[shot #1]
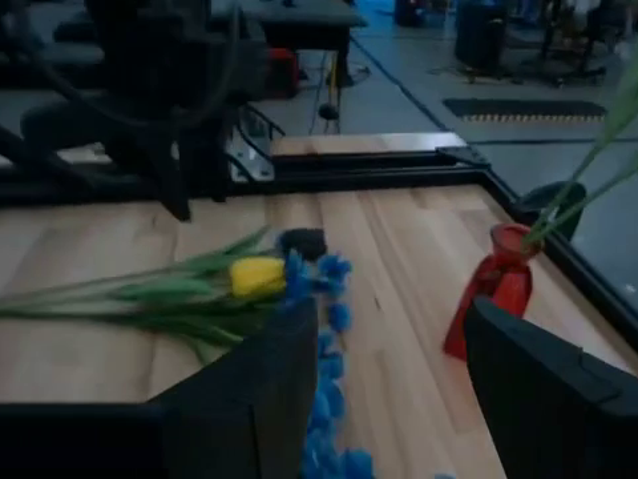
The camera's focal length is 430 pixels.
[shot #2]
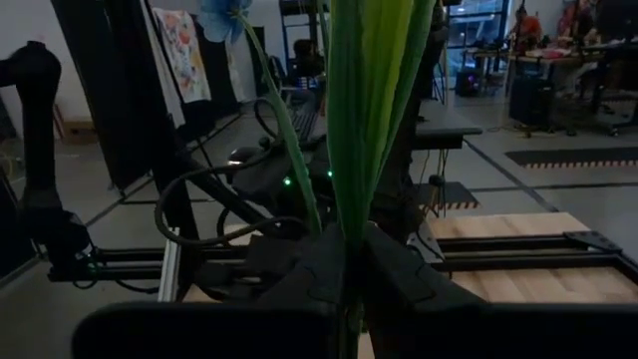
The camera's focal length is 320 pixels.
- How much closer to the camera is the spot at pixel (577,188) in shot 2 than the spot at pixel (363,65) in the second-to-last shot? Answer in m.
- 1.66 meters
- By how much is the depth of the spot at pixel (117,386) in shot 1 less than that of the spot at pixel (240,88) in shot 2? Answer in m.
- 4.81 meters
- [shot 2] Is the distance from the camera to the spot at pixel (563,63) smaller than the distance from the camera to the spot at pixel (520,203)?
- No
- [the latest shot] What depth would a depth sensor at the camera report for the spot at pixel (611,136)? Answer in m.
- 3.43 meters
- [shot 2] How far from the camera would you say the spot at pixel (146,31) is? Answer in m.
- 0.43 meters
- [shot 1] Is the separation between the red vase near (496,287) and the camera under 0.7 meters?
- Yes
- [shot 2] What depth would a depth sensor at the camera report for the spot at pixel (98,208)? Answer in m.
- 2.72 meters
